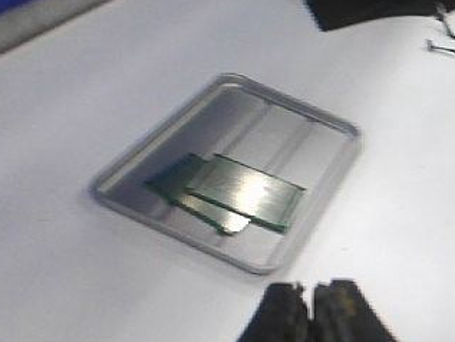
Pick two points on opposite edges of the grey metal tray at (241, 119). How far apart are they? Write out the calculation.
True span ~ 15.2 cm
Opposite edges: (154, 130), (323, 209)
Span in pixels = sqrt((323 - 154)**2 + (209 - 130)**2) = 187 px
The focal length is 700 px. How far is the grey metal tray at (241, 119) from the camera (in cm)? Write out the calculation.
Depth = focal length * true span / span in pixels = 700 * 15.2 / 187 = 56.9 cm
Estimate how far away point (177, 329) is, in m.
0.422
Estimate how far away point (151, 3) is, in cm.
78.1
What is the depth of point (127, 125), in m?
0.581
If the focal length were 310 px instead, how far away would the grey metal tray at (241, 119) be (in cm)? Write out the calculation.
Depth = focal length * true span / span in pixels = 310 * 15.2 / 187 = 25.2 cm
